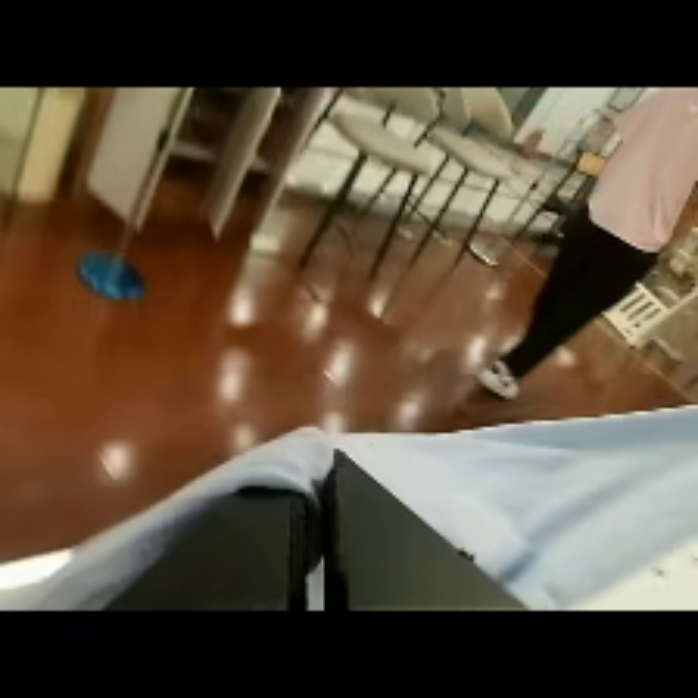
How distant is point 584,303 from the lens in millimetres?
2594

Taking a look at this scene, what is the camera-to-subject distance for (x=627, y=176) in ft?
7.57

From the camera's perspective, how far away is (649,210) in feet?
7.52

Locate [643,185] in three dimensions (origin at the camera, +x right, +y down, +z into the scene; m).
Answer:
(0.968, -0.536, 2.278)

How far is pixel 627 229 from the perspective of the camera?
233.5 centimetres

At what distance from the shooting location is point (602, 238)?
7.956 ft

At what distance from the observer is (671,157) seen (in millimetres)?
2215

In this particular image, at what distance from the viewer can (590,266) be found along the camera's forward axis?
249.8 centimetres

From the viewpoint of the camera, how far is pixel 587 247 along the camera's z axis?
248.2 cm

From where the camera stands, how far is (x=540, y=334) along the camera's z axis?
2762mm
